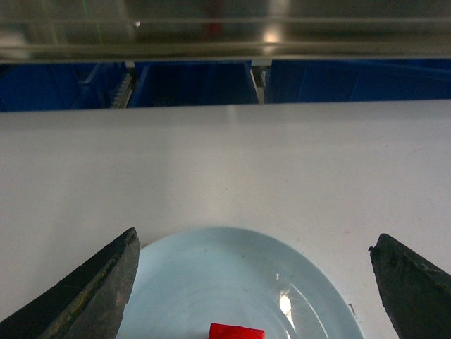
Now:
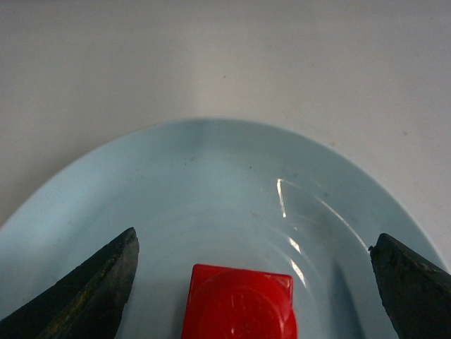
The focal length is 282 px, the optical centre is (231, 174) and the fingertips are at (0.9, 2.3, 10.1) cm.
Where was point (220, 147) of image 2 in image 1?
[224, 243]
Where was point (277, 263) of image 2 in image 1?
[260, 324]
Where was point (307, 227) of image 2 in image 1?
[280, 299]
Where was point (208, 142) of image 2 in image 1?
[217, 239]
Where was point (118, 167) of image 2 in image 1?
[157, 256]
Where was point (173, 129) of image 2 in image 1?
[194, 232]
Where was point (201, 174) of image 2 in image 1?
[211, 260]
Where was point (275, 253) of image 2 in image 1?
[258, 316]
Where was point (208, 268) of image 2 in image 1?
[219, 325]
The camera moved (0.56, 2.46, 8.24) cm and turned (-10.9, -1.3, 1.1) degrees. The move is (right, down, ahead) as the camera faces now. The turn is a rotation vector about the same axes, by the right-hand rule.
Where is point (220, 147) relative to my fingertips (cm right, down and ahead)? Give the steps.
Match in image 1: (224, 243)
Lens distortion: small
Without the rotation = (224, 243) rotated by (10.9, 1.3, -1.1) degrees = (231, 188)
Parallax in y = 188 - 147 = 41 px
Pixels from centre = 188 - 174 = 14 px
Depth = (focal length * move down - pixels from centre * move ahead) / parallax = (282 * 2.46 - 14 * 8.24) / 41 = (693.72 - 115.36) / 41 = 578.36 / 41 = 14.1 cm
Right of the camera = (x - centre x) * depth / focal length = (220 - 231) * 14.1 / 282 = -0.5 cm
Down from the camera = (y - centre y) * depth / focal length = (147 - 174) * 14.1 / 282 = -1.3 cm
From the fingertips = (right, down, depth) - fingertips = (-0.5, -1.3, 14.1) - (0.9, 2.3, 10.1) = (-1.4, -3.6, 4.0) cm
If I closed now, would that point be between the fingertips? no
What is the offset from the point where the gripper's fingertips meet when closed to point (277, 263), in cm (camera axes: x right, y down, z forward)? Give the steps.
Match in image 1: (260, 324)
Lens distortion: small
Without the rotation = (260, 324) rotated by (10.9, 1.3, -1.1) degrees = (266, 261)
Parallax in x = 266 - 277 = -11 px
Pixels from centre = 266 - 231 = 35 px
Depth = (focal length * move right - pixels from centre * move ahead) / parallax = (282 * 0.56 - 35 * 8.24) / (-11) = (157.92 - 288.4) / (-11) = -130.48 / (-11) = 11.9 cm
Right of the camera = (x - centre x) * depth / focal length = (277 - 231) * 11.9 / 282 = 1.9 cm
Down from the camera = (y - centre y) * depth / focal length = (263 - 174) * 11.9 / 282 = 3.8 cm
From the fingertips = (right, down, depth) - fingertips = (1.9, 3.8, 11.9) - (0.9, 2.3, 10.1) = (1.0, 1.5, 1.8) cm
If I closed now, would that point be between the fingertips? no
